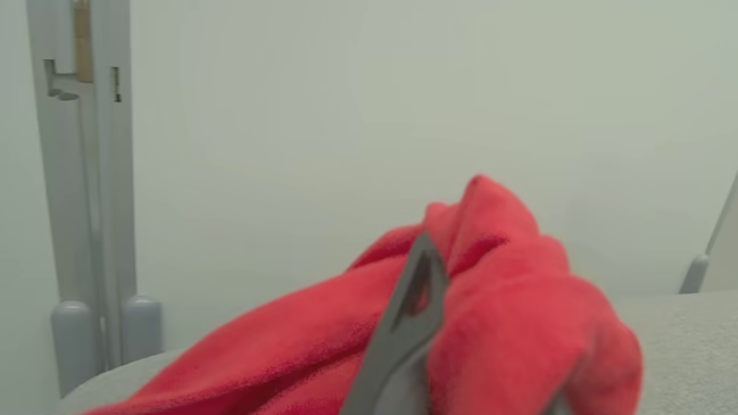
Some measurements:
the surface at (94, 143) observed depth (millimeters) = 609
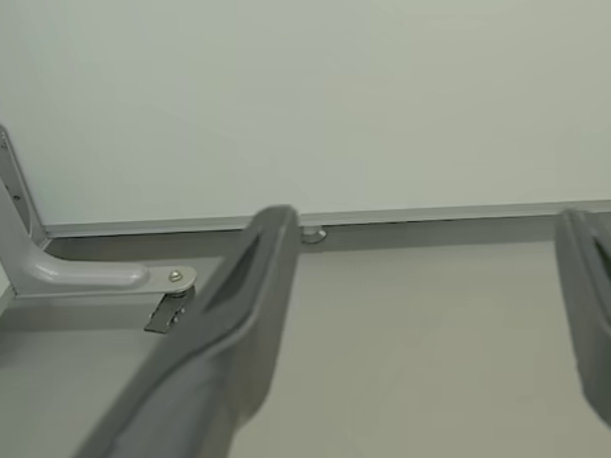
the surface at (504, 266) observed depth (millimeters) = 879
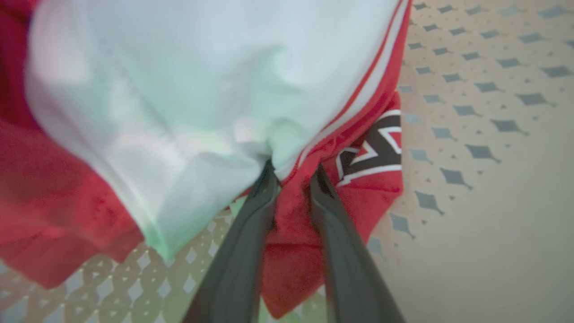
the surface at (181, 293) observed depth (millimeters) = 109
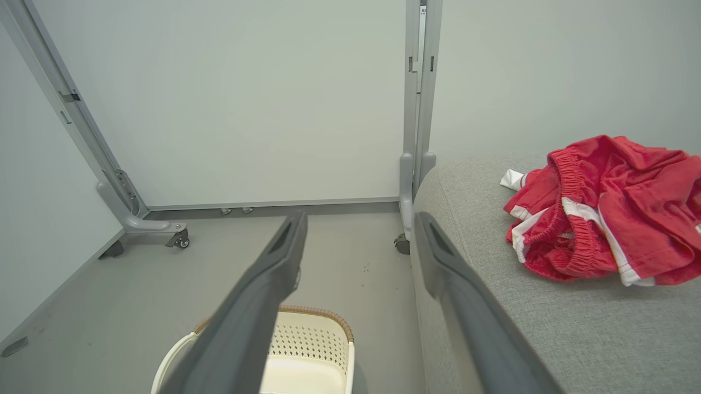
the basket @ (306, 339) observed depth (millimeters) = 521
